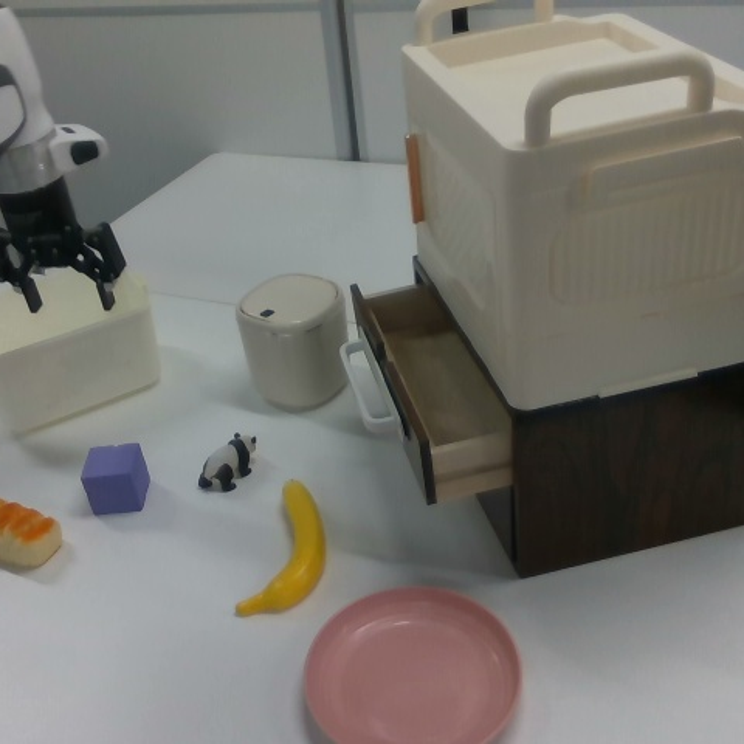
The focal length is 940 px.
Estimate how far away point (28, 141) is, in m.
0.95
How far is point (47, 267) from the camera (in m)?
1.07
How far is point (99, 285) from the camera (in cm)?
107.7
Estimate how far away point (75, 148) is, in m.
1.00
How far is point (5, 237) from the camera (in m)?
1.06
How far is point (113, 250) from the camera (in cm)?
106.2
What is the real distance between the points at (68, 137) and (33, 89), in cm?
6.6
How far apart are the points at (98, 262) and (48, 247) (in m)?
0.06
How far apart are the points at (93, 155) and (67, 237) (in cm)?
9.6
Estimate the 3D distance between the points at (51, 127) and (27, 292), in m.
0.21
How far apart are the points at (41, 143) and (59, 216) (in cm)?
8.4
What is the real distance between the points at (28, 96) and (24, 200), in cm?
11.0
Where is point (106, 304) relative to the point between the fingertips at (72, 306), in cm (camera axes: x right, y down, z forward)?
4.6, 0.0, -2.3
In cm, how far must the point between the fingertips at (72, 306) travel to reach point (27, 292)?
5.3
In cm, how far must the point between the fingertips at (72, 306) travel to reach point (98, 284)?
6.0
